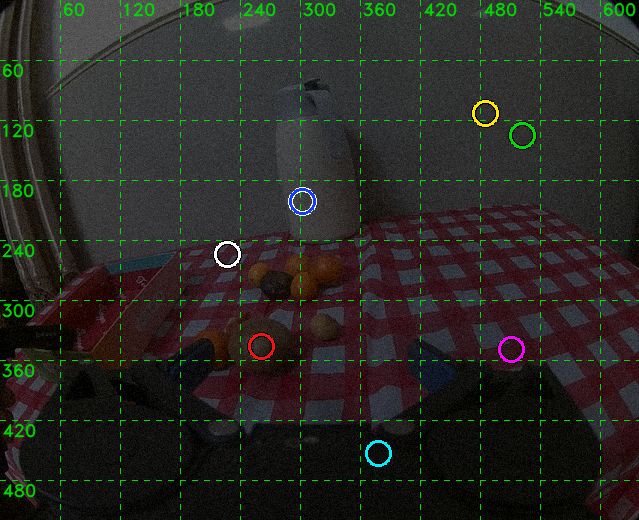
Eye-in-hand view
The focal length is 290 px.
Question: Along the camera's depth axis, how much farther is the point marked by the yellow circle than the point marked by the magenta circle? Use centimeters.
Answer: 26.2 centimetres

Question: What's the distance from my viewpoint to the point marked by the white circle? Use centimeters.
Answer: 53.0 centimetres

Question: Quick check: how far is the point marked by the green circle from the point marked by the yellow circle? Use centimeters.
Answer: 10.9 centimetres

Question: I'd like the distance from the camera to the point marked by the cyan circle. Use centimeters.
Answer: 4.9 centimetres

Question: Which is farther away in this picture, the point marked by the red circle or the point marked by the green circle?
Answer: The point marked by the green circle

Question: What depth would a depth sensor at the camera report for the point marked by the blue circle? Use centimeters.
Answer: 46.2 centimetres

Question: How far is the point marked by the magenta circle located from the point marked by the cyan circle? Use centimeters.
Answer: 23.3 centimetres

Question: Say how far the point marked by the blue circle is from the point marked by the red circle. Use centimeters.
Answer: 28.5 centimetres

